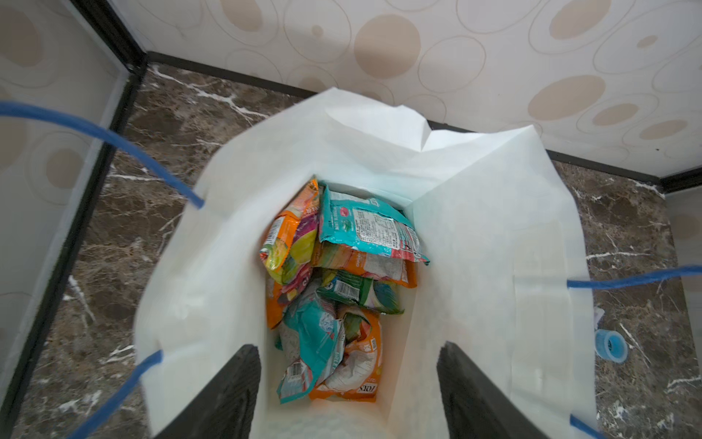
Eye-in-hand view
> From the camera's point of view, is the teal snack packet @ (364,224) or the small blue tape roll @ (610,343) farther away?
That's the small blue tape roll.
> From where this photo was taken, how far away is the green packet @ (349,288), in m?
Depth: 0.33 meters.
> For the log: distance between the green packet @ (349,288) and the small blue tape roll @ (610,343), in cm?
roughly 51 centimeters
